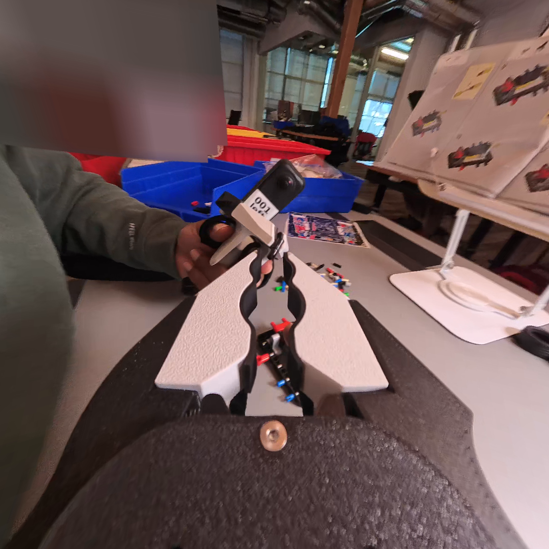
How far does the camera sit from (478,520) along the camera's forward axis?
0.039 m

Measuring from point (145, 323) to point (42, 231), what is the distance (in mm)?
134

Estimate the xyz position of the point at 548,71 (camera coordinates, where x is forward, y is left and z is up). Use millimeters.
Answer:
(291, -346, 257)

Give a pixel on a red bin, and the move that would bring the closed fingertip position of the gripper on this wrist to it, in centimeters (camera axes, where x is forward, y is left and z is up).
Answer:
[267,148], offset (63.4, 2.4, 41.5)

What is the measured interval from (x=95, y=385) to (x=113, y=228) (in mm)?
198

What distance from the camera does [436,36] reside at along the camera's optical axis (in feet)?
12.476

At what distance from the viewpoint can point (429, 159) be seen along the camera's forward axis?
41.1 cm

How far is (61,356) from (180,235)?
15.7cm

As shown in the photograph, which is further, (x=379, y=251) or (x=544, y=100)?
(x=379, y=251)

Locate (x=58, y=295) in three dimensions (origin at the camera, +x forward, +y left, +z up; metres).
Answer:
(0.213, 0.200, -0.019)

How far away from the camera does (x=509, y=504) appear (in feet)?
0.581

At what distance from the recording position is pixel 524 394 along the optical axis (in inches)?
10.22

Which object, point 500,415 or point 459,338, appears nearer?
point 500,415

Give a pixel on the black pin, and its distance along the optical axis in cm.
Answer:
(278,243), 16.1 cm

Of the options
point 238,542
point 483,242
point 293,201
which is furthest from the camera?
point 483,242

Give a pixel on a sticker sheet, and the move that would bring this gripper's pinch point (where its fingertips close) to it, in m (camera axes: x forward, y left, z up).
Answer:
[320, 230], offset (0.441, -0.120, 0.100)

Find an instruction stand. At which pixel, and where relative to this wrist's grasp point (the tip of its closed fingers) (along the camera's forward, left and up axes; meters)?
(475, 119), offset (0.205, -0.312, 0.227)

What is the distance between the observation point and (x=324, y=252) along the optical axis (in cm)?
49.2

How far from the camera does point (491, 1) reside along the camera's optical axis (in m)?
3.283

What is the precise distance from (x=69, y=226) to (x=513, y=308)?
705 mm

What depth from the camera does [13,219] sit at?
18.9 cm
